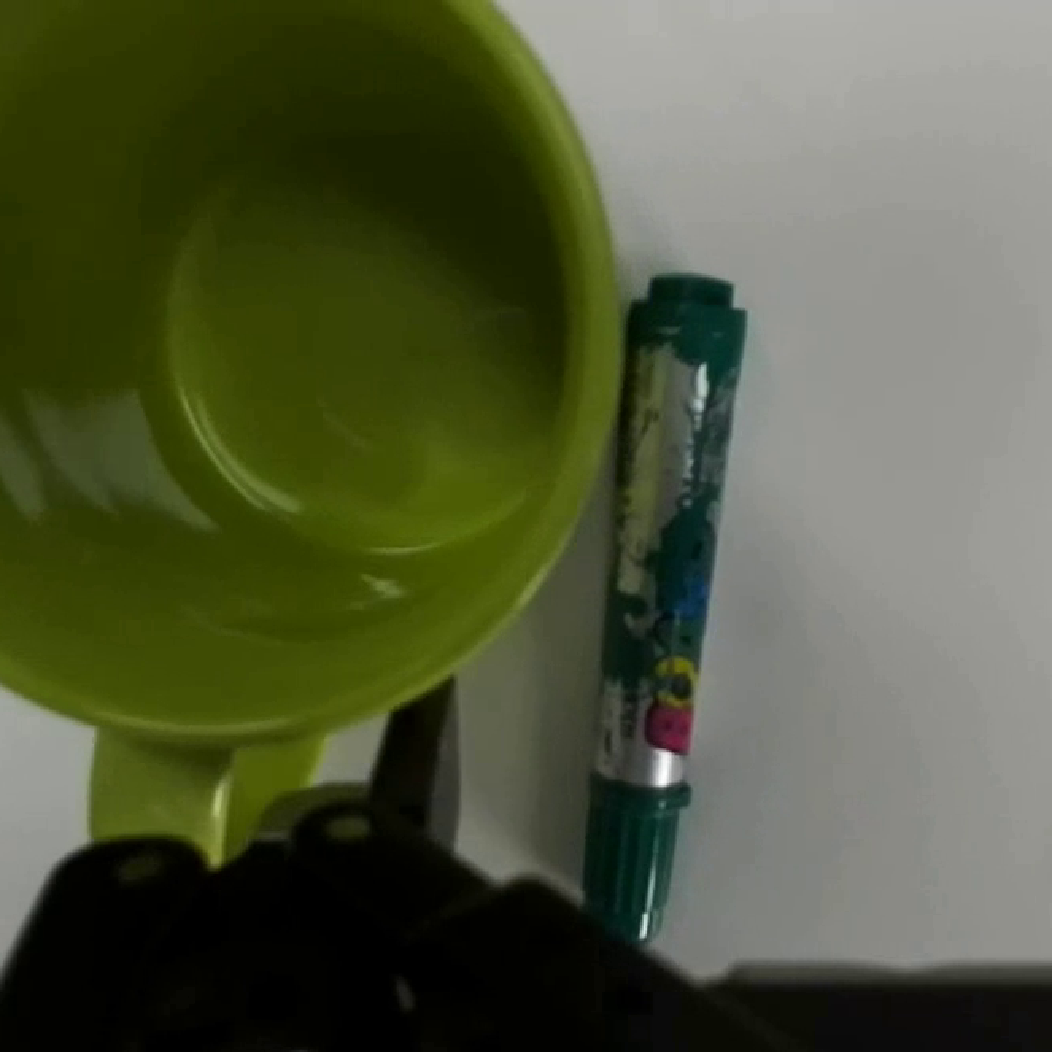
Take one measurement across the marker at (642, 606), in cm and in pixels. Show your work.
True size ~ 1.8 cm
Opposite edges: (604, 603), (707, 612)
Size in the image = sqrt((707 - 604)**2 + (612 - 603)**2) = 103 px
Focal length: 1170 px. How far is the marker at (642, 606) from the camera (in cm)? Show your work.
Depth = focal length * true size / size in the image = 1170 * 1.8 / 103 = 20.4 cm
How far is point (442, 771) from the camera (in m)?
0.136
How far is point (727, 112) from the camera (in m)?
0.198
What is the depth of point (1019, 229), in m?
0.199
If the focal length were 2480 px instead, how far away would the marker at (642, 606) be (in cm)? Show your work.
Depth = focal length * true size / size in the image = 2480 * 1.8 / 103 = 43.3 cm
